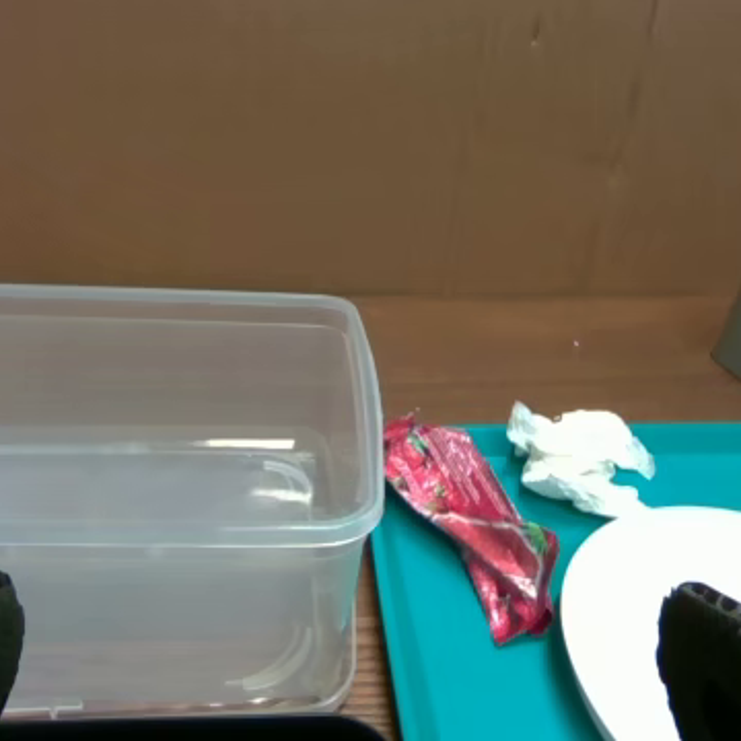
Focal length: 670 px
Q: Which way, and how far, should the hand shift sideways to be centered on the teal tray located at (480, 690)?
(A) left by 6 centimeters
(B) right by 6 centimeters
A: B
Q: Which way, and how far, should the hand shift sideways to be centered on the small white tissue located at (577, 445)?
(A) right by 13 centimeters
(B) left by 13 centimeters
A: A
Q: In the wrist camera's image, what's the vertical gap between the teal tray and the gripper's pointing direction?
(A) down by 17 centimeters
(B) up by 17 centimeters
A: A
